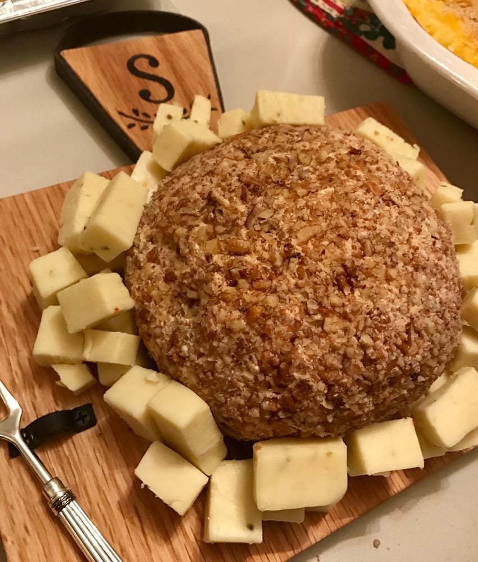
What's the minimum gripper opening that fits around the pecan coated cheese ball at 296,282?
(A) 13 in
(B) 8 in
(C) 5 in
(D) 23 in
(C) 5 in
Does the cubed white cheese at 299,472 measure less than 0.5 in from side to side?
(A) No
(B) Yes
(A) No
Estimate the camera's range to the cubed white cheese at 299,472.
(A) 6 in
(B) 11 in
(B) 11 in
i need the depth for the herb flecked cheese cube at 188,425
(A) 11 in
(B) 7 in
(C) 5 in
(A) 11 in
